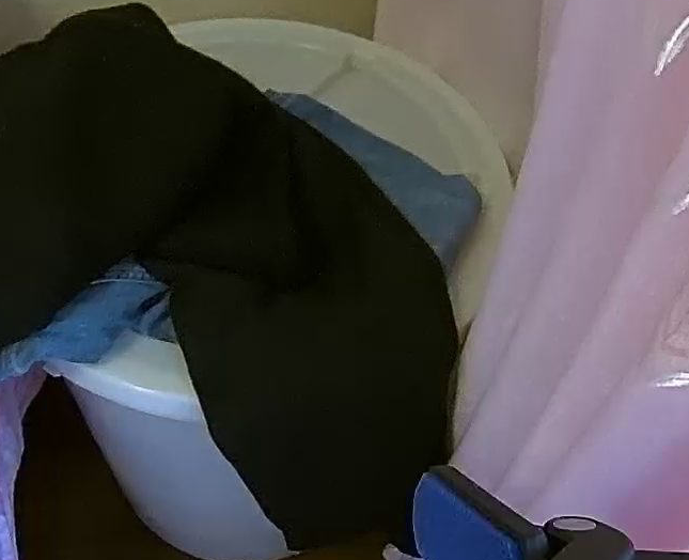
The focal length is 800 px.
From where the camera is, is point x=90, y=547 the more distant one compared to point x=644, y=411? Yes
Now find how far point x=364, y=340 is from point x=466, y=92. approx 31.3 centimeters
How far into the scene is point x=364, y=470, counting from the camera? The depth is 59.8 centimeters.
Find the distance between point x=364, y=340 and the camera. It's roughly 56.1 centimeters from the lens.
